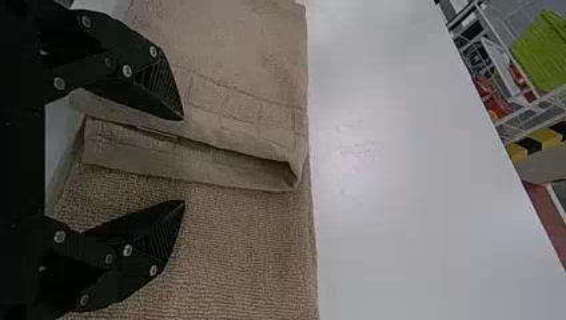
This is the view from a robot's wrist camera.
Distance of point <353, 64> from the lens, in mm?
383 mm.
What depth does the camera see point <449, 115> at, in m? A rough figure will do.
0.44 m.
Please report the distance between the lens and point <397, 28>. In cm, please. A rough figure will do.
51 cm.
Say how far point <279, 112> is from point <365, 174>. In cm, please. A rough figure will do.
11 cm.
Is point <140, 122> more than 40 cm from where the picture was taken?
No.
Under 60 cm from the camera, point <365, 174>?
Yes.
